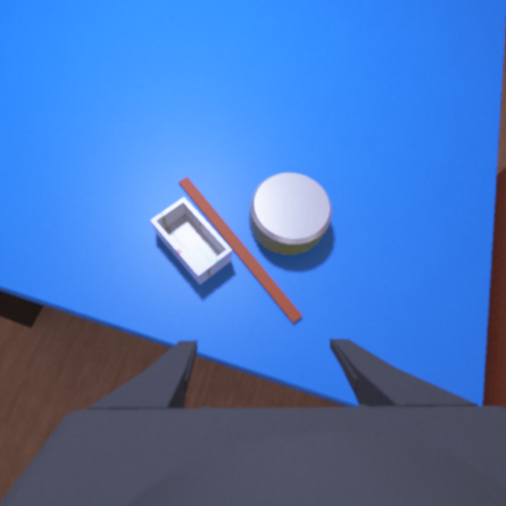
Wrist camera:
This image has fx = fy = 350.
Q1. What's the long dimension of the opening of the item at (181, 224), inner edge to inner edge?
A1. 7.1 cm

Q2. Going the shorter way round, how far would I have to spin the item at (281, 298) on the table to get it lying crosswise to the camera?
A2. 52°

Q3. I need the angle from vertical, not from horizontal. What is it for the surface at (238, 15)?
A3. 90°

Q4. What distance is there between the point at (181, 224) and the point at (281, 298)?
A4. 13.4 cm

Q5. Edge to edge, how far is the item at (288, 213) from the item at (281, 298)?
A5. 1.4 cm

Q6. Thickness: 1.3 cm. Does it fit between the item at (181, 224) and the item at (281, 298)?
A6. no

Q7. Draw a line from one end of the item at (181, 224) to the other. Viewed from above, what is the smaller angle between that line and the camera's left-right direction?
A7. 48°

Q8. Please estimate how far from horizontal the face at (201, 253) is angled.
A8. 0°

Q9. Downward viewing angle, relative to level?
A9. 66°

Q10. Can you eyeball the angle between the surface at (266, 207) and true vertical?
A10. 90°

